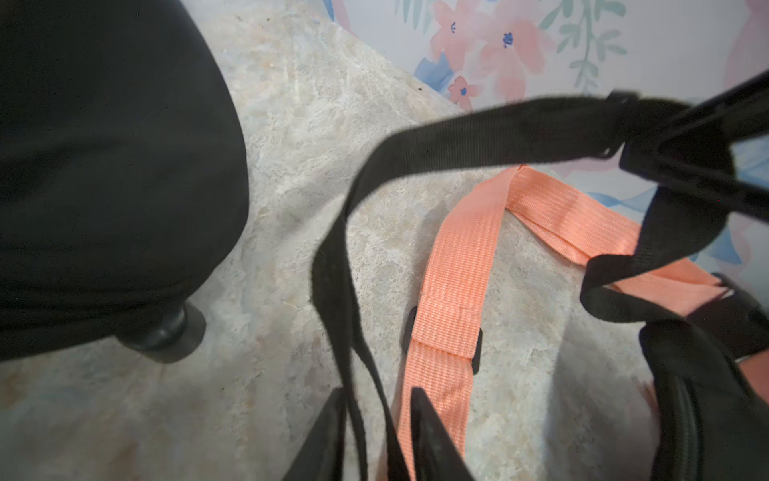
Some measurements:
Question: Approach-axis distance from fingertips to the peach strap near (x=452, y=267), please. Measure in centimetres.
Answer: About 8.6 cm.

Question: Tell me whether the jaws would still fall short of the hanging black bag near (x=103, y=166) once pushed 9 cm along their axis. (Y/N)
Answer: N.

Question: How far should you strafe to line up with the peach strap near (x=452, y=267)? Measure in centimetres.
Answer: 4.7 cm right.

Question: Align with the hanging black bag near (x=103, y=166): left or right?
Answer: Left.

